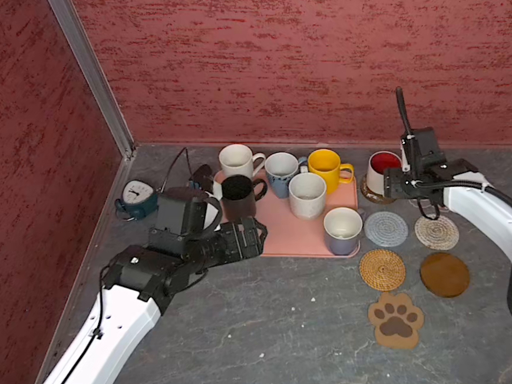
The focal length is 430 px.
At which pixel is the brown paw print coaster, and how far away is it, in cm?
(396, 321), 90.8 cm
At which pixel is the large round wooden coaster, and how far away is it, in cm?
(444, 274), 98.9 cm
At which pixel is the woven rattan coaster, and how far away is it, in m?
(382, 270), 0.986 m
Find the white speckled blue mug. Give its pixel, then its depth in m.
(280, 165), 1.081 m
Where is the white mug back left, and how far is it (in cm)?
(235, 158), 110.6 cm
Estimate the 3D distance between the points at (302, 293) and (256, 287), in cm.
10.5
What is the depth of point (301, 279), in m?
0.973
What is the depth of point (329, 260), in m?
1.004
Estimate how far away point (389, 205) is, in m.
1.107
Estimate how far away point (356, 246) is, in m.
1.004
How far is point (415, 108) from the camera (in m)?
1.162
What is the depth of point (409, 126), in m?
0.769
